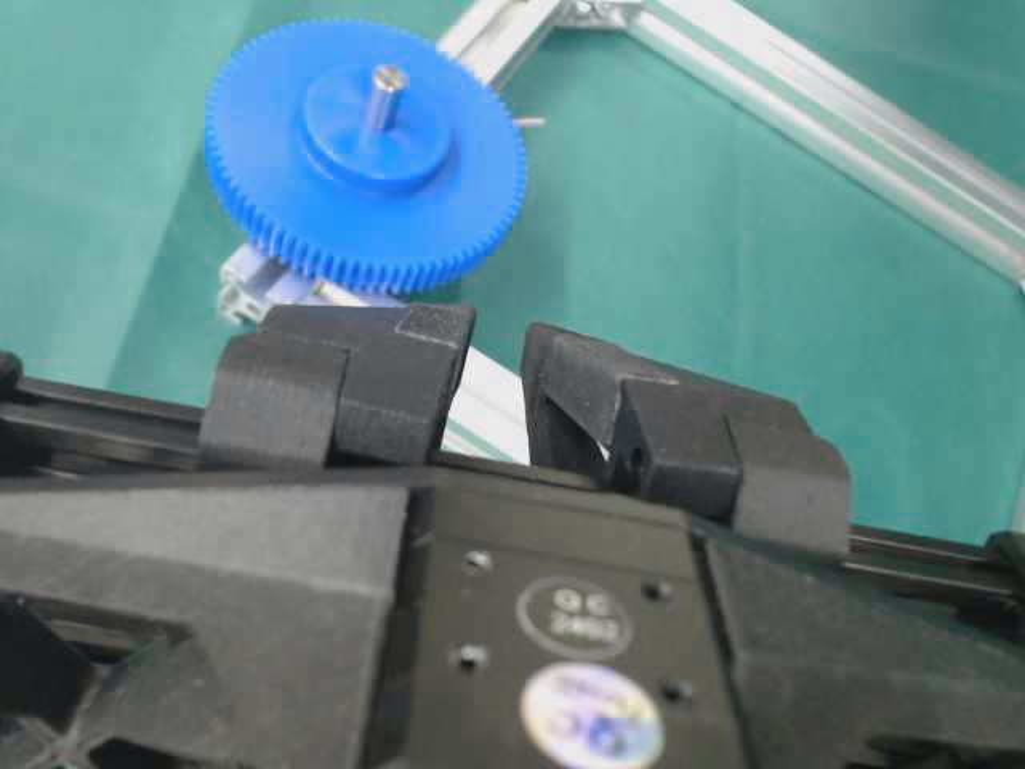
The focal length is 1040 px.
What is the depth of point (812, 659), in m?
0.092
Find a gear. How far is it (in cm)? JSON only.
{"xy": [365, 157], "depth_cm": 34.9}
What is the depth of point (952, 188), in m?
0.477
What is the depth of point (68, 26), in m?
0.424
